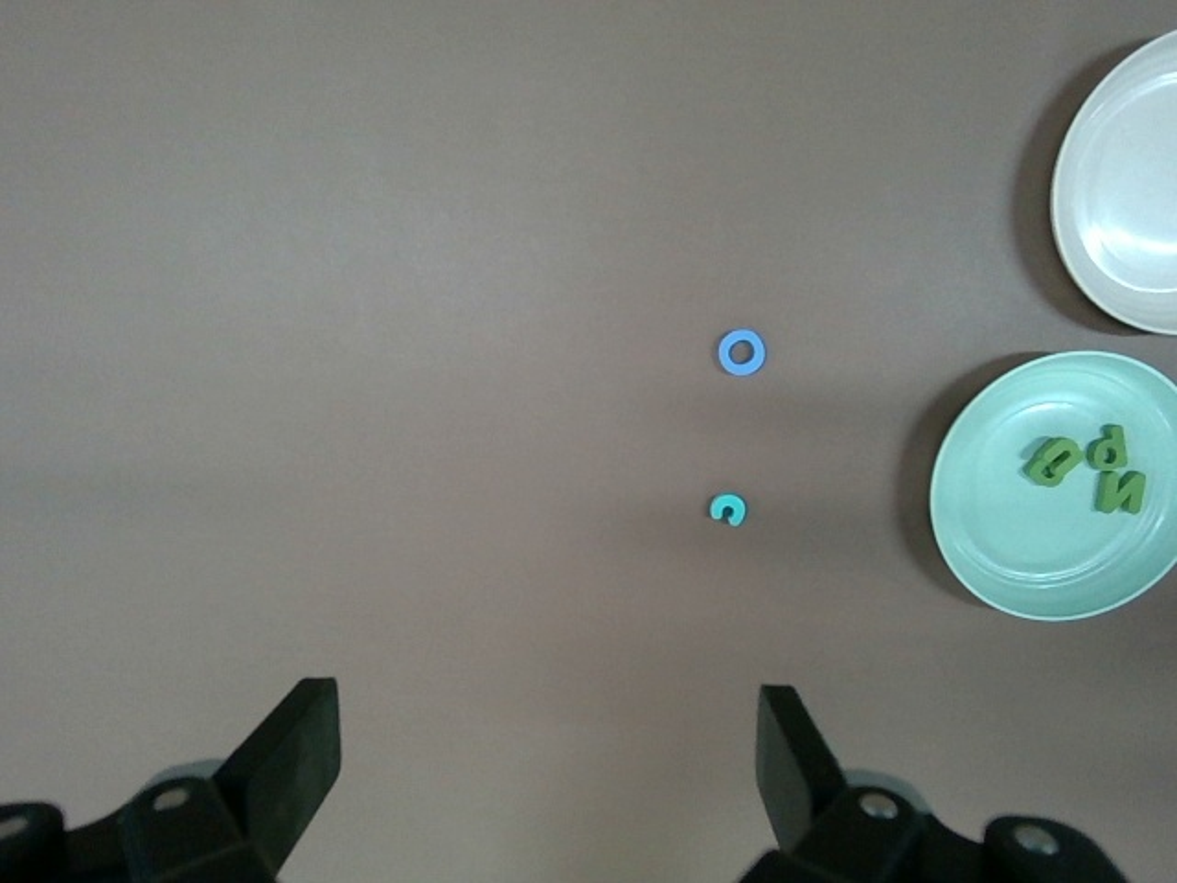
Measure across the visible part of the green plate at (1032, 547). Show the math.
True span ~ 19.5 cm
Edge pixels: (1053, 355), (1053, 619)
Apparent span = 619 - 355 = 264 px
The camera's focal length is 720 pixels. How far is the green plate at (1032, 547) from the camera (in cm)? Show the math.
Depth = focal length * true span / apparent span = 720 * 19.5 / 264 = 53.2 cm
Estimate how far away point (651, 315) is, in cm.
51.1
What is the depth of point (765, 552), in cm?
54.1
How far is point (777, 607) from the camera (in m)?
0.549
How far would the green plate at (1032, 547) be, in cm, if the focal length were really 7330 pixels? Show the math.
Depth = focal length * true span / apparent span = 7330 * 19.5 / 264 = 541.4 cm
